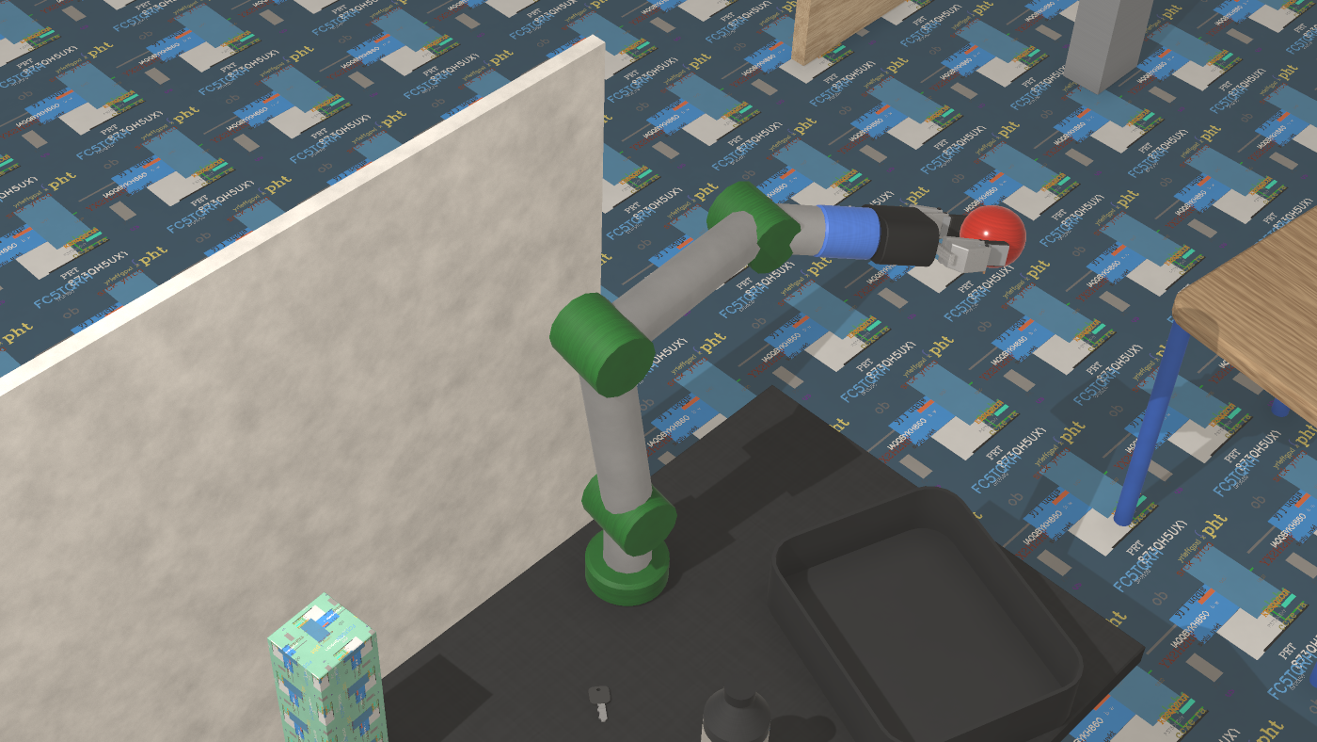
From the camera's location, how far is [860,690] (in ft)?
6.725

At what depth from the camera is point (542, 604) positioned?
2116 millimetres

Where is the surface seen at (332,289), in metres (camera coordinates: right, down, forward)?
(-0.344, -0.086, 2.134)

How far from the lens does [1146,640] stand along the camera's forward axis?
2.957 m

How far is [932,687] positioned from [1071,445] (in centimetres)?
124.2

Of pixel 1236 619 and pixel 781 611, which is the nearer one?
pixel 781 611

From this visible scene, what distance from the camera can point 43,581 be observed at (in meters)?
2.040

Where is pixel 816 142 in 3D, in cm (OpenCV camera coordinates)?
(29.1, -42.1, 372.5)

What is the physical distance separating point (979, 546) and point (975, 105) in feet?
6.024

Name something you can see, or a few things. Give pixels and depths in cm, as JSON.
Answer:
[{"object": "key", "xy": [599, 700], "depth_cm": 203.1}]

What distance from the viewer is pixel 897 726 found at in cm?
202.1

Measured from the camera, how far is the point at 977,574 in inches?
84.94

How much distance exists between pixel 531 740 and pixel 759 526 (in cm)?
36.7

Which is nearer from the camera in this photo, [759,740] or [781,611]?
[759,740]

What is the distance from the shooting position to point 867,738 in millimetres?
1977

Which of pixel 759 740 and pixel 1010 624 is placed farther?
pixel 1010 624

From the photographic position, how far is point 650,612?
211.3cm

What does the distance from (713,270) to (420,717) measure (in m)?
0.531
